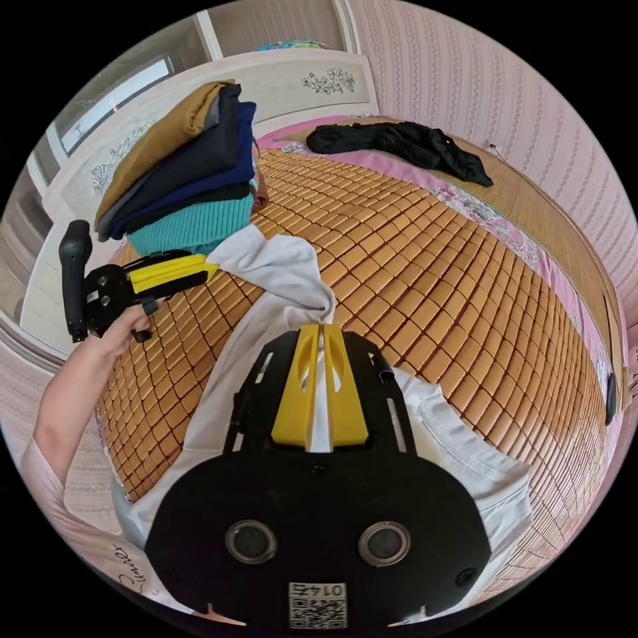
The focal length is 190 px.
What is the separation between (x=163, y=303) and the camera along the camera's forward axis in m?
0.30

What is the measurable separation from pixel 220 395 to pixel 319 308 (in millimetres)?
175

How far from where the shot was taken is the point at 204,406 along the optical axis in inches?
8.29

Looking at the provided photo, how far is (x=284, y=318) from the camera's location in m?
0.23

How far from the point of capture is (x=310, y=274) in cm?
24.9

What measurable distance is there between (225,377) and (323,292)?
17.3 cm

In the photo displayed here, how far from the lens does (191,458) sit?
0.18 metres

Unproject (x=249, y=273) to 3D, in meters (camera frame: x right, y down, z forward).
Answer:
(-0.112, -0.082, 0.274)

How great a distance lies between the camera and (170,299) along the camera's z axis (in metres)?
0.30

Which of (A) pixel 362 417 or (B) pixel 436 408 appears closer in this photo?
(A) pixel 362 417

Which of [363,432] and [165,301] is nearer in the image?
[363,432]

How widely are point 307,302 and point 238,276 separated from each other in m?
0.14

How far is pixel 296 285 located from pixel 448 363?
0.23 meters

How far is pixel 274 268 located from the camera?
0.868ft

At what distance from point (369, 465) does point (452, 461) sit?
0.740ft

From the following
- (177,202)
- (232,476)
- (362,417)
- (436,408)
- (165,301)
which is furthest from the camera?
(165,301)

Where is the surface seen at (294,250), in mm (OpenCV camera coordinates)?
(-39, -112, 266)

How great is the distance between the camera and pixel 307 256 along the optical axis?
26.2 centimetres

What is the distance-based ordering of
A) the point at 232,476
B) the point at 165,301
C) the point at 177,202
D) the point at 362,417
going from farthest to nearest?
the point at 165,301 > the point at 177,202 > the point at 362,417 > the point at 232,476

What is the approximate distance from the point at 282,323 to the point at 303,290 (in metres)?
0.05

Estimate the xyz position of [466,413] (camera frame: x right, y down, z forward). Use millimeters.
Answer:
(185, 111, 179)

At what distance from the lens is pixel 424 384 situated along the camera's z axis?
197 millimetres

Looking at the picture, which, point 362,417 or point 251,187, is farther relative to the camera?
point 251,187
